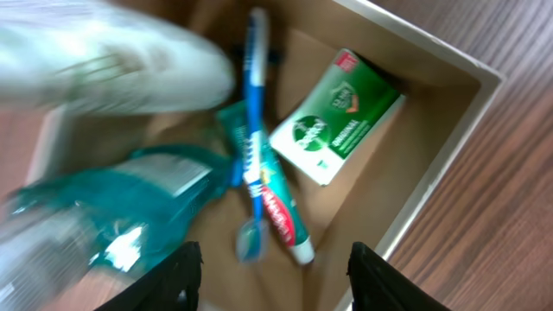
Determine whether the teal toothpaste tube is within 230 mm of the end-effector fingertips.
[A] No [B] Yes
B

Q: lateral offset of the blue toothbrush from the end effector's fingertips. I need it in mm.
Left by 20 mm.

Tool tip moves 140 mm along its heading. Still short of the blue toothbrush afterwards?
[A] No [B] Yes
A

